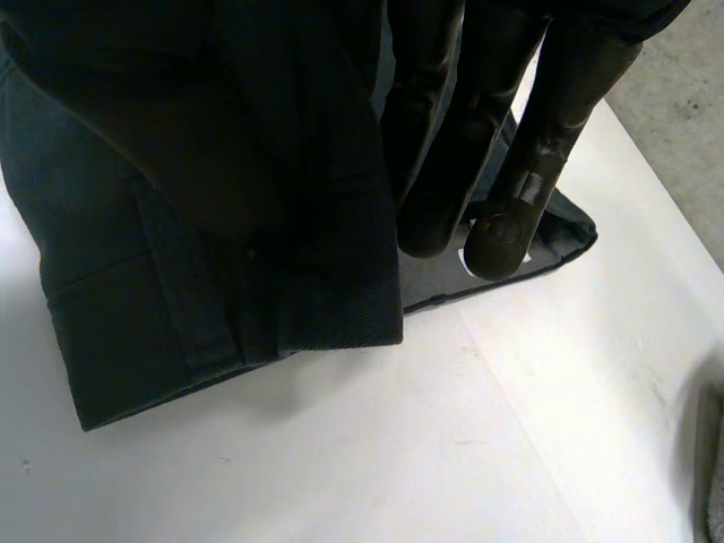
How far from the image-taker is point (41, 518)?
4.32 inches

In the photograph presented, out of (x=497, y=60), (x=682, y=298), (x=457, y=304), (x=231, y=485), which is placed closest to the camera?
(x=497, y=60)

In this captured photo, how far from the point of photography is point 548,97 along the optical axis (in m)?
0.109

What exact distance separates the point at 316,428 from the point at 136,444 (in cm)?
6.1

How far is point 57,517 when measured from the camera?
111 mm

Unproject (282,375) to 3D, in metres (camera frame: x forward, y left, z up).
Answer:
(0.164, 0.028, -0.040)

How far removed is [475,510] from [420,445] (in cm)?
3.7

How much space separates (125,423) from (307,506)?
64 millimetres

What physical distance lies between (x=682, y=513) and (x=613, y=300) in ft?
0.484

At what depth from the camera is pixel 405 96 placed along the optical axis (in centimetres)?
12.4

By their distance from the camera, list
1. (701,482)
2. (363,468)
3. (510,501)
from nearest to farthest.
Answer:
(363,468), (510,501), (701,482)

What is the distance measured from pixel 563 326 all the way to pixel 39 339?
0.280 meters

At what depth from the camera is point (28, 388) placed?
0.120 meters

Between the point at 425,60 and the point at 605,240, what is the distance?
342 millimetres

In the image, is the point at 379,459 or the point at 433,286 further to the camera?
the point at 433,286

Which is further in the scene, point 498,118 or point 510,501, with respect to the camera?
point 510,501

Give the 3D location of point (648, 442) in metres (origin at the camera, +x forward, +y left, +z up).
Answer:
(0.287, -0.189, -0.114)

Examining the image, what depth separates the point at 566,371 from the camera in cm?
27.0

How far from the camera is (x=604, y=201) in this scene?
1.424ft

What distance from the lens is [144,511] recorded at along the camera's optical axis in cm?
12.2

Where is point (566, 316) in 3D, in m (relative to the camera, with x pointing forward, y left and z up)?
(0.298, -0.140, -0.032)

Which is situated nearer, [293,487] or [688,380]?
[293,487]

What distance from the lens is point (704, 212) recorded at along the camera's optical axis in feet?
1.932
